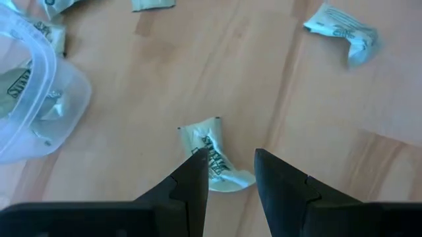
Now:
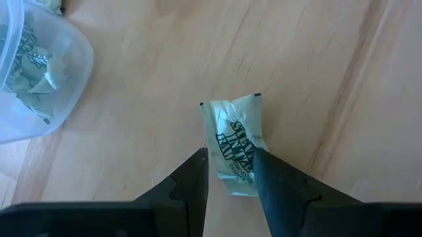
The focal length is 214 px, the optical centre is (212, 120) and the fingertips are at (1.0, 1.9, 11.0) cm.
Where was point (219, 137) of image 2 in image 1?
[191, 152]
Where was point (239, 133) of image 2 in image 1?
[208, 145]
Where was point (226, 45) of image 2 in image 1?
[193, 86]
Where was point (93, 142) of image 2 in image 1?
[88, 158]
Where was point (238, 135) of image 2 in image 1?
[208, 147]
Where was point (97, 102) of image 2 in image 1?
[91, 126]
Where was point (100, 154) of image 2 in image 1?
[93, 168]
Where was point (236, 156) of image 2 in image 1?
[209, 163]
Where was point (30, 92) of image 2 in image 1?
[40, 119]
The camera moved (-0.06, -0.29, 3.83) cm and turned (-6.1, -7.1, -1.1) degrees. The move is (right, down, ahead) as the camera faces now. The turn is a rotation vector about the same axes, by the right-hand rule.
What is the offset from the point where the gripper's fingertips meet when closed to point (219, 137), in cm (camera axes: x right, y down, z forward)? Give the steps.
In image 1: (191, 152)
Lens distortion: small
With the camera's turn undone = (191, 152) rotated by (6.1, 7.1, 1.1) degrees = (217, 129)
Parallax in y = 129 - 137 = -8 px, too small to triangulate
Depth ≈ 10.3 cm
Right of the camera = (x - centre x) · depth / focal length = (219 - 212) · 10.3 / 214 = 0.3 cm
Down from the camera = (y - centre y) · depth / focal length = (137 - 120) · 10.3 / 214 = 0.8 cm
From the fingertips = (right, down, depth) - fingertips = (0.3, 0.8, 10.3) - (1.0, 1.9, 11.0) = (-0.7, -1.1, -0.7) cm
If I closed now, would that point be between the fingertips? maybe
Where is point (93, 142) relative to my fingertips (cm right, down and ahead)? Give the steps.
In image 1: (88, 158)
Lens distortion: small
With the camera's turn undone = (88, 158) rotated by (6.1, 7.1, 1.1) degrees = (122, 131)
Parallax in x = 122 - 93 = 29 px
Pixels from centre = 122 - 212 = -90 px
Depth = (focal length · move right - pixels from centre · move ahead) / parallax = (214 · (-0.06) - (-90) · 3.83) / 29 = (-12.84 - (-344.7)) / 29 = 331.86 / 29 = 11.4 cm
Right of the camera = (x - centre x) · depth / focal length = (93 - 212) · 11.4 / 214 = -6.3 cm
Down from the camera = (y - centre y) · depth / focal length = (142 - 120) · 11.4 / 214 = 1.2 cm
From the fingertips = (right, down, depth) - fingertips = (-6.3, 1.2, 11.4) - (1.0, 1.9, 11.0) = (-7.3, -0.7, 0.4) cm
If I closed now, would that point be between the fingertips? no
